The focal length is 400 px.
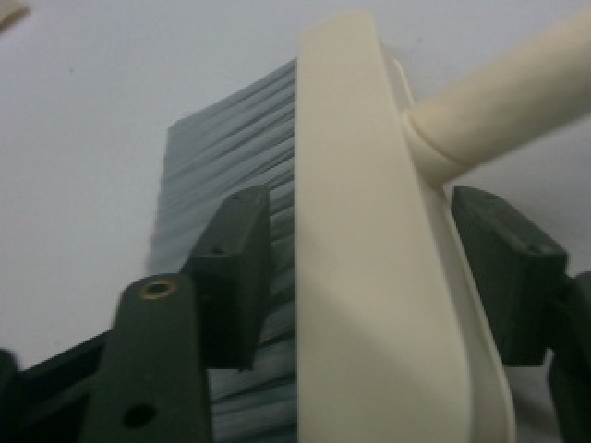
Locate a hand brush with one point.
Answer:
(375,257)

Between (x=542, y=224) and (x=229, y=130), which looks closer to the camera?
(x=542, y=224)

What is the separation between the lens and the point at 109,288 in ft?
0.484

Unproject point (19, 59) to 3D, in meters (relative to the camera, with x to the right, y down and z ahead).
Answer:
(-0.171, -0.101, 0.266)

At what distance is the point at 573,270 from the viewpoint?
0.098 m

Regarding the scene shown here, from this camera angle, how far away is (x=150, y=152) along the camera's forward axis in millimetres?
178

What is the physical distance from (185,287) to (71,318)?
0.322 ft

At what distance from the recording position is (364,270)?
76mm

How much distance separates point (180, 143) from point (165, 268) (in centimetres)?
6.4

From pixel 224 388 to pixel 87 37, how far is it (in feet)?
0.789

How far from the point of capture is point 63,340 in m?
0.141

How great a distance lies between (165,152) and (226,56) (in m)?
0.059

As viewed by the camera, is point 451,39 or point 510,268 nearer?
point 510,268

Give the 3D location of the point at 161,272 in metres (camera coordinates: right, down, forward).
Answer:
(-0.042, 0.016, 0.131)

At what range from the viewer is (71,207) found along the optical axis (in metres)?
0.177

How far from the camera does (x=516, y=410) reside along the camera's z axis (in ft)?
0.260

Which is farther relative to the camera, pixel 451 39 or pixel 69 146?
pixel 69 146

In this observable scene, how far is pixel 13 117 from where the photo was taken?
0.760 ft
